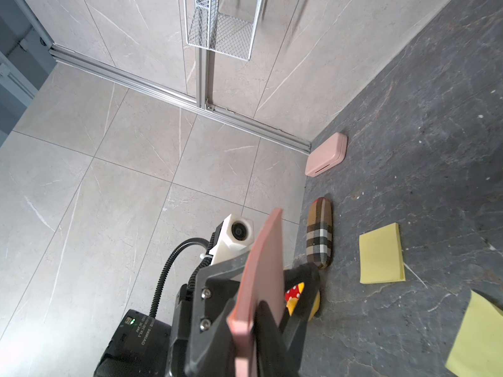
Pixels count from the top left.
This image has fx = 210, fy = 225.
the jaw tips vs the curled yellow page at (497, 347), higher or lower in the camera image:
higher
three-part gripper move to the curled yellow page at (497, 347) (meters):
0.218 to the right; 0.111 down; 0.048 forward
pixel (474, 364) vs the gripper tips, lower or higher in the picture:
lower
